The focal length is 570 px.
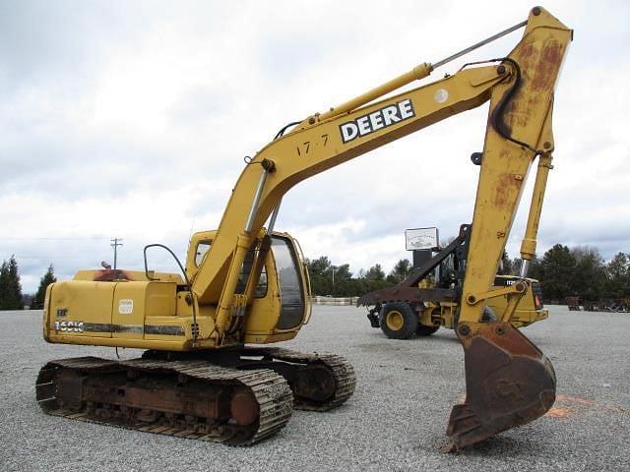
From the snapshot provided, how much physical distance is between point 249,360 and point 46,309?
2.82 m

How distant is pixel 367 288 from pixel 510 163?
60366mm

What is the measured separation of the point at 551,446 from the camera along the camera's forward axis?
5648 mm

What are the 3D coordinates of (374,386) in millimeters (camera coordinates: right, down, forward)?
(963, 2442, 9141)

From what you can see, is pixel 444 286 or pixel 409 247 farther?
pixel 409 247

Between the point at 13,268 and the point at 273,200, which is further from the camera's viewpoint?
the point at 13,268

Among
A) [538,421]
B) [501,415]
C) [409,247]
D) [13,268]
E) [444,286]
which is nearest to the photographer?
[501,415]

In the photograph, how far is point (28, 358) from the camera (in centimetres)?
1241

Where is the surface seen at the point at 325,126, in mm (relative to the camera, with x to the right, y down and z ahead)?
(121, -1280, 6594)

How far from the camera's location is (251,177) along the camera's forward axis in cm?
705

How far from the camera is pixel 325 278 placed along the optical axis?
75375 mm

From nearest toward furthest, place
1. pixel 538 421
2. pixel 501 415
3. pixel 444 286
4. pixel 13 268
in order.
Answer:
pixel 501 415, pixel 538 421, pixel 444 286, pixel 13 268

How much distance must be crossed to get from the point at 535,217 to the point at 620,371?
715cm

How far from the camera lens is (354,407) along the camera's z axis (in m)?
7.64

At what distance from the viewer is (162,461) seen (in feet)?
17.4

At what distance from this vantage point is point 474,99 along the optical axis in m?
5.96

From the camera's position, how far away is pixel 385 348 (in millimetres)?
14375

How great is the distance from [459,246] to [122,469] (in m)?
8.70

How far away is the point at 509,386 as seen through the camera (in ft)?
16.6

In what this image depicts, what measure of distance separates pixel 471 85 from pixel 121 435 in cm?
542

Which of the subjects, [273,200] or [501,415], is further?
[273,200]

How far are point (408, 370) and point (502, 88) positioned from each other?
259 inches

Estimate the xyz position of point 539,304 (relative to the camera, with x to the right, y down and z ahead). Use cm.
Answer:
(644, 196, 1619)
